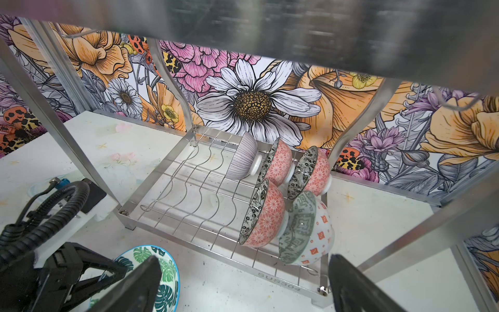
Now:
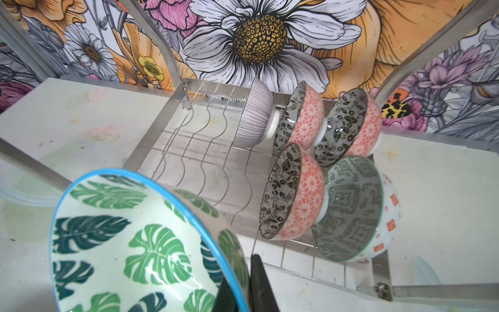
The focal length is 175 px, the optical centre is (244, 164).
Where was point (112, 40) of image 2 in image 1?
[144, 91]
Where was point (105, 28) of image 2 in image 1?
[141, 83]
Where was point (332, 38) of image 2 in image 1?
[302, 110]
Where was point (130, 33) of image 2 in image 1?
[159, 89]
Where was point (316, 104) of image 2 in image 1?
[285, 153]
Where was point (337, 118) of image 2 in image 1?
[305, 165]
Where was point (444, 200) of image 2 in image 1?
[386, 235]
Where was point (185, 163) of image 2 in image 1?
[187, 187]
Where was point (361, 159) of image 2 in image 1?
[310, 193]
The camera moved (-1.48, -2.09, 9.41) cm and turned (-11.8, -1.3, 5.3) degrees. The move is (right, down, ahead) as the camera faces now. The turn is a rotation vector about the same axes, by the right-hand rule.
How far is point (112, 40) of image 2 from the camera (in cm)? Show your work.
Same point in image 1: (144, 91)
Lens distortion: small, but non-square pixels can throw off triangulation
Depth ≈ 41.6 cm
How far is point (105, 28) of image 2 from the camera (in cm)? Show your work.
Same point in image 1: (141, 83)
Lens distortion: small, but non-square pixels can throw off triangulation
Depth ≈ 39.6 cm
